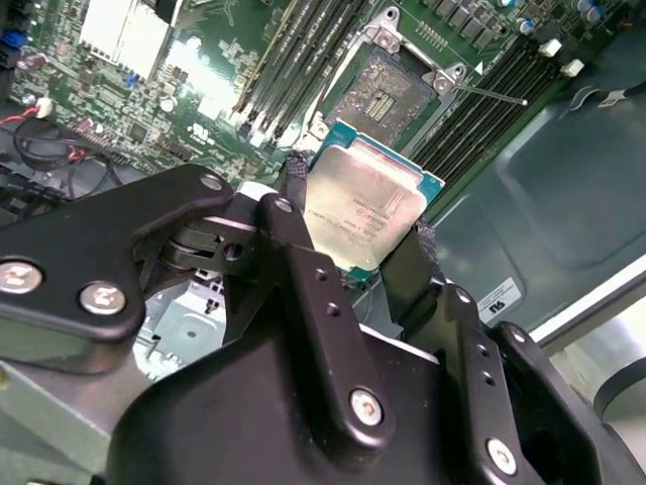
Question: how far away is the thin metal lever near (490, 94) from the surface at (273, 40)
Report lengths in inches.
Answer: 5.6

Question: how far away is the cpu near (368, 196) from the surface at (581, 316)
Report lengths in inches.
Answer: 4.4

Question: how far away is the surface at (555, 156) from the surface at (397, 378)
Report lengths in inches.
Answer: 8.6

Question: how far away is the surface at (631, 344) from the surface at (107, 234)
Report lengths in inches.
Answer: 14.6

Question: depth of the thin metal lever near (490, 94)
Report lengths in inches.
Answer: 10.1

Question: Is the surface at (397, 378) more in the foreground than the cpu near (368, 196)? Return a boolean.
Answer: true

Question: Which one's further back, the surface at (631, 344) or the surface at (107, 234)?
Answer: surface at (631, 344)

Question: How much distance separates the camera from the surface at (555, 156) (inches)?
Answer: 9.5

